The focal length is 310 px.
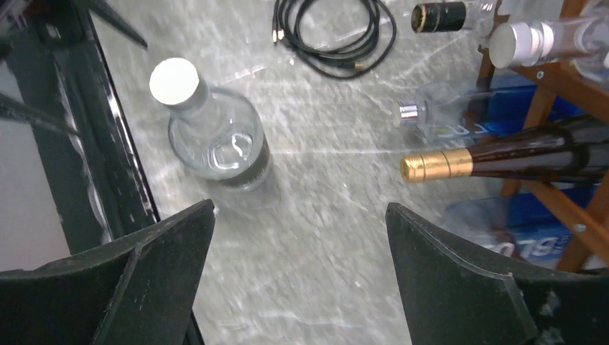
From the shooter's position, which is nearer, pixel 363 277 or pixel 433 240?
pixel 433 240

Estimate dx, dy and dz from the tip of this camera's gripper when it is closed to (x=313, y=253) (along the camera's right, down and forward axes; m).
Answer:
(0.010, 0.092, 0.272)

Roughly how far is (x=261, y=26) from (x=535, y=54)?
37.4 centimetres

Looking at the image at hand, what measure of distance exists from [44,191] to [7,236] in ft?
0.230

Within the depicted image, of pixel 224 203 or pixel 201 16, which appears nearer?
pixel 224 203

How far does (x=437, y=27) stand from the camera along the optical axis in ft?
1.057

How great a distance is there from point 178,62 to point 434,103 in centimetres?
28.1

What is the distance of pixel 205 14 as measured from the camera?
0.481m

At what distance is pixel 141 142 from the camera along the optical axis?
43.9 centimetres

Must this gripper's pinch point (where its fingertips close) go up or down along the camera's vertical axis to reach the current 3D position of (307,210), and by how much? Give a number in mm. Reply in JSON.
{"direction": "down", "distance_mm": 35}

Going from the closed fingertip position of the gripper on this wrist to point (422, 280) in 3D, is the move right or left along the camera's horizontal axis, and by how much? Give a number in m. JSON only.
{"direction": "right", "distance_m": 0.042}

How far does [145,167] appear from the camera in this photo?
1.419ft

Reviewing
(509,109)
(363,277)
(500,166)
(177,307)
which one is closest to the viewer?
(177,307)

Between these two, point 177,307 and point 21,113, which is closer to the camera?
point 177,307

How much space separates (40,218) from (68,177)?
6.2 centimetres

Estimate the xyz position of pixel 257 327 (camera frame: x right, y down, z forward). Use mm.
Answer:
(-68, 202, 401)

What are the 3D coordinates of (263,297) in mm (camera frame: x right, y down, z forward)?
(-62, 166, 408)

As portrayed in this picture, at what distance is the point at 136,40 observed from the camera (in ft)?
0.840

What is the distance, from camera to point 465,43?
49.0 cm

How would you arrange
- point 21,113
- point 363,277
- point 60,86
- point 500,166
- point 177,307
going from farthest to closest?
1. point 60,86
2. point 363,277
3. point 500,166
4. point 21,113
5. point 177,307

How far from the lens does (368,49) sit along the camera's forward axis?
468 millimetres

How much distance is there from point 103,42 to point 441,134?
503mm

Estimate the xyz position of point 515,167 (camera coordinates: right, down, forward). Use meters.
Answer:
(0.200, -0.003, 0.302)

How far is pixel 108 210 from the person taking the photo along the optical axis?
16.41 inches

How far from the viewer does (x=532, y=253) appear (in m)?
0.349

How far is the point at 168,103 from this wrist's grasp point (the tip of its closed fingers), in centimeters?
12.1

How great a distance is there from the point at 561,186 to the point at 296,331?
1.152 ft
